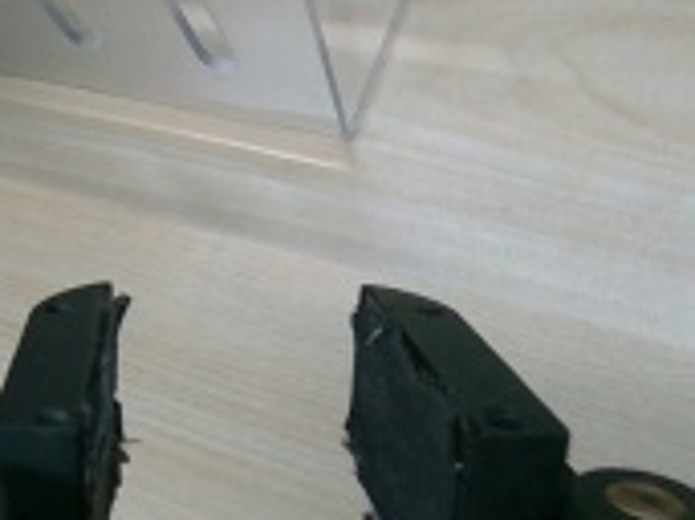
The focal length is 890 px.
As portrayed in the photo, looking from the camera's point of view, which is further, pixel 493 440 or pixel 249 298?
pixel 249 298

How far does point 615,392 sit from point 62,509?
15.5cm

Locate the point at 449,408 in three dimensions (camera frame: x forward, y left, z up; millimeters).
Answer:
(80, -8, -13)

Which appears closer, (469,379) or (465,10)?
(469,379)

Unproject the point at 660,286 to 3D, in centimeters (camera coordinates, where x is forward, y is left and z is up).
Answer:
(21.1, -6.6, -0.6)

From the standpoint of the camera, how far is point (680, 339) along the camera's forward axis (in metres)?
0.207

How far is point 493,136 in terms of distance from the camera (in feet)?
0.758

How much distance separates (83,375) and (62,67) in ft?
0.622

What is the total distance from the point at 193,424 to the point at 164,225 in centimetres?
5.5

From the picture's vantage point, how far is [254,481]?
0.673ft

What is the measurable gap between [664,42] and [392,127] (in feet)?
0.216

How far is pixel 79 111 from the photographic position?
25.3cm

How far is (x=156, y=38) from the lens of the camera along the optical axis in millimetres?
223

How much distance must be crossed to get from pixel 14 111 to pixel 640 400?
7.32 inches

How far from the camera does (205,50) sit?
0.740 feet

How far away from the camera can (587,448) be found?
20.0 cm

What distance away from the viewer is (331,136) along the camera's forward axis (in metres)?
0.237

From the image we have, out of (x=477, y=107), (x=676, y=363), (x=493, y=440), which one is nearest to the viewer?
(x=493, y=440)

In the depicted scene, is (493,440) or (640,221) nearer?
(493,440)

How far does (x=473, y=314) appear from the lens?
21.4 cm

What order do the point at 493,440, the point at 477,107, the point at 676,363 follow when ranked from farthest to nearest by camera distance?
1. the point at 477,107
2. the point at 676,363
3. the point at 493,440

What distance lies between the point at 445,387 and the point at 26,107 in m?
0.211

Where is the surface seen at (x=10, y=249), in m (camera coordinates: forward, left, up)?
(0.239, 0.095, 0.003)
